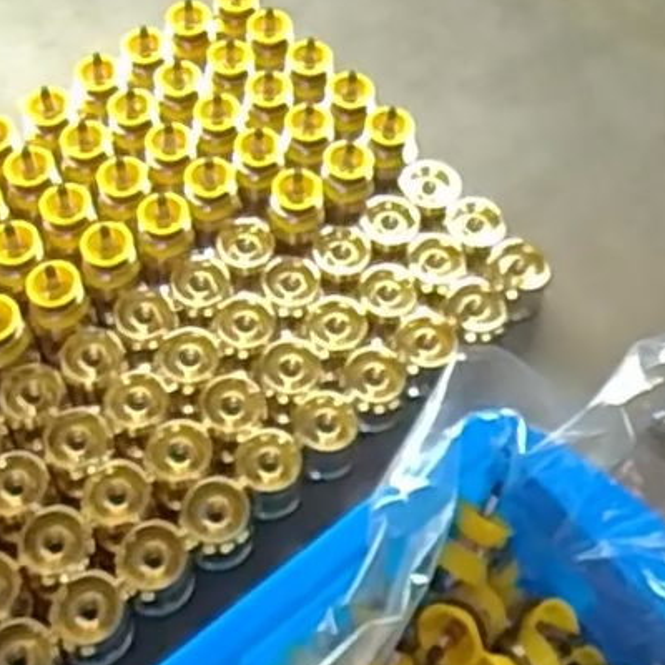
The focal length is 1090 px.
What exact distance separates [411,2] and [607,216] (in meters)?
0.189

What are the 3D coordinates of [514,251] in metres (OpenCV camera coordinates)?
(0.091, -0.042, 0.553)

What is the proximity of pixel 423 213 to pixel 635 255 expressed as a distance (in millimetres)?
125

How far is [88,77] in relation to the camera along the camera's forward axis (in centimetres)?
56.8

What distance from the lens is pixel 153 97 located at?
0.569 m

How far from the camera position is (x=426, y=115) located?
628 millimetres

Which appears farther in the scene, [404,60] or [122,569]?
[404,60]

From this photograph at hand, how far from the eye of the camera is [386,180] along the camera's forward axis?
1.887 feet

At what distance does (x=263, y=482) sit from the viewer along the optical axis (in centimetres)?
48.9

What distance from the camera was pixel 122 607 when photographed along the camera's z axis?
464 mm

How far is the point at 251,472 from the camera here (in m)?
0.490

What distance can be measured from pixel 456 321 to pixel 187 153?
0.160 metres

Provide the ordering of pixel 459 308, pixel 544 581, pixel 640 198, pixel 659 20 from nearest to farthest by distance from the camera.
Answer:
pixel 544 581 → pixel 459 308 → pixel 640 198 → pixel 659 20

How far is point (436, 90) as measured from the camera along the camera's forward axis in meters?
0.637

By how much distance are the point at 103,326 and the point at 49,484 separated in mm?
78

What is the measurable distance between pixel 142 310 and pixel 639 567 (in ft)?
0.837

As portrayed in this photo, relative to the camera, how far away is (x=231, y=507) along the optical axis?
1.587 feet

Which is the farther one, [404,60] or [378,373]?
[404,60]

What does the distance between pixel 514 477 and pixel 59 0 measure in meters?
0.432

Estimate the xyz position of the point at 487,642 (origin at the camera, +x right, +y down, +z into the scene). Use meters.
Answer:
(0.055, 0.108, 0.413)

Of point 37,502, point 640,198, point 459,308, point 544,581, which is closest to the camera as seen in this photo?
point 544,581

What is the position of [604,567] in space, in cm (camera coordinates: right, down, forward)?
(9.3, 7.9, 39.6)
